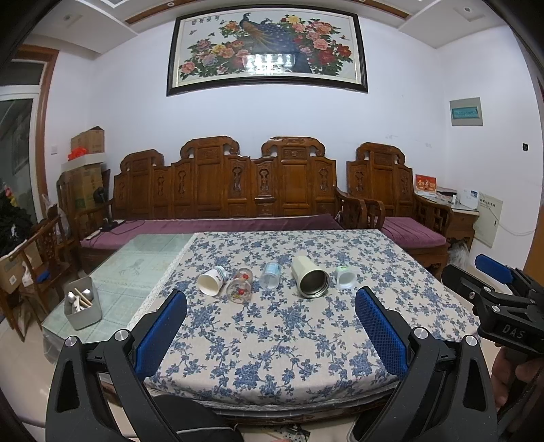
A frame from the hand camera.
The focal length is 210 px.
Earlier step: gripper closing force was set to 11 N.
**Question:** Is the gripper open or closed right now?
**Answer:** Open

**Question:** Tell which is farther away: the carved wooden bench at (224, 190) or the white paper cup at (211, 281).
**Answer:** carved wooden bench

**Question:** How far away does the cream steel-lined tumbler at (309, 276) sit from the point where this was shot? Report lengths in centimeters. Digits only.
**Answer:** 56.5

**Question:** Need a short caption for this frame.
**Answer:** Gripper facing cups on a table

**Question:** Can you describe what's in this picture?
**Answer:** A gripper with blue pads faces a table with a blue floral cloth and several cups on it, with carved wooden seating behind and a framed peacock and flower picture on the wall.

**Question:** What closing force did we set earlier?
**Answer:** The closing force was set to 11 N.

